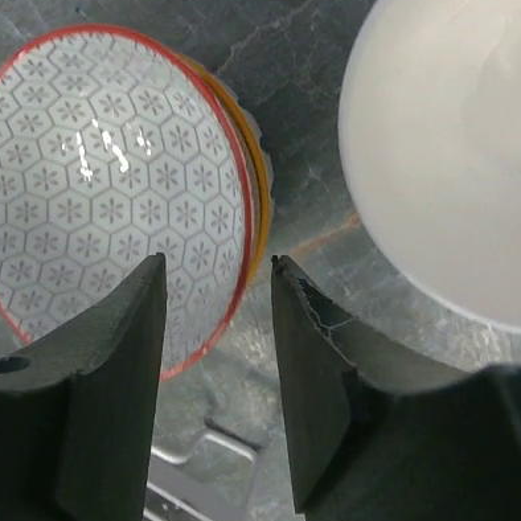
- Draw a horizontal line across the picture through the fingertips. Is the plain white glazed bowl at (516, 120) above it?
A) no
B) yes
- B)
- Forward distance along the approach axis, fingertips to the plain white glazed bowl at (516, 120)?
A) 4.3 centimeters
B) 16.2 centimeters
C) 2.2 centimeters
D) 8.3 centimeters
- A)
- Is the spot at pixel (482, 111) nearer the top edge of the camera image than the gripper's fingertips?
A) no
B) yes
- B)
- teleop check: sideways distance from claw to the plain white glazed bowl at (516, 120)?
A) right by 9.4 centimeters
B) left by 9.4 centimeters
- A)
